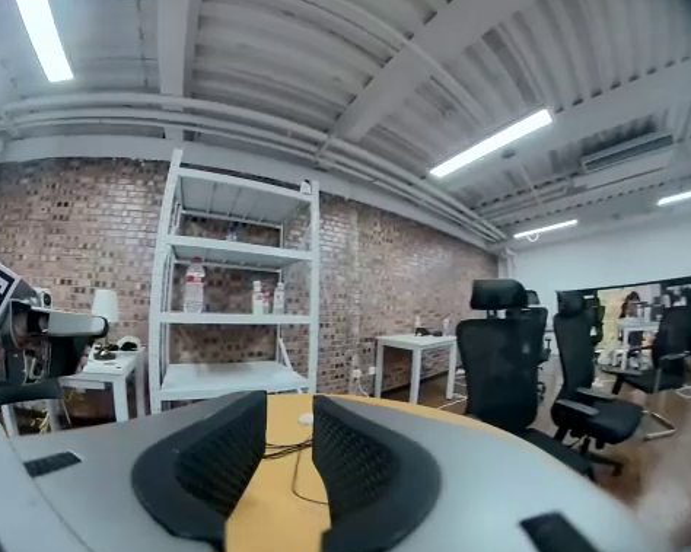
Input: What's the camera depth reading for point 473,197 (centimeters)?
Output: Approximately 341 centimetres.
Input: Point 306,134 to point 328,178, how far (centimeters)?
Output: approx 65 centimetres
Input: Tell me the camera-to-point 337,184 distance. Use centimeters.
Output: 232 centimetres from the camera.
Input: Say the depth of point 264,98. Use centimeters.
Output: Estimated at 154 centimetres.
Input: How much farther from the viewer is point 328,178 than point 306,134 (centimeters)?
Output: It's 63 centimetres deeper.
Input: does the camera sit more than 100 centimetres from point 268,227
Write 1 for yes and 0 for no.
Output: 1
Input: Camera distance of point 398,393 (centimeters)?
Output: 239 centimetres, roughly.
